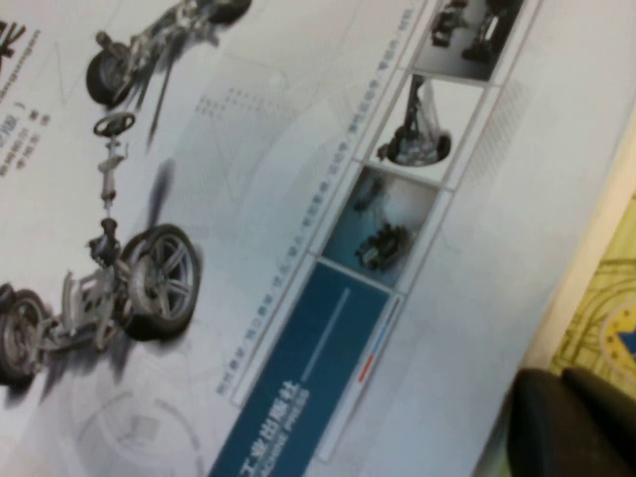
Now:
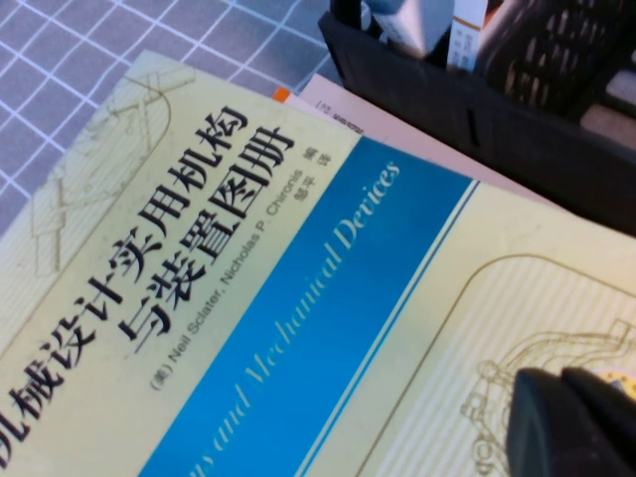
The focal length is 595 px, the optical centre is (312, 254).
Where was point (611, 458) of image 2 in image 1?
on the gripper
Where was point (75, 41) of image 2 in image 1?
out of view
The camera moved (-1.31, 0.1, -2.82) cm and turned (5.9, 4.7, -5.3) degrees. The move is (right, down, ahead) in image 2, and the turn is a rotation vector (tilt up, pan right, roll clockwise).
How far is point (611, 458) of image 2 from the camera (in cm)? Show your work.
In image 1: it moves with the camera, so can't triangulate
Depth by eye: about 7.8 cm
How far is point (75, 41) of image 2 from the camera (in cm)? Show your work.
In image 1: out of view, so can't triangulate
Depth by eye: about 47.9 cm
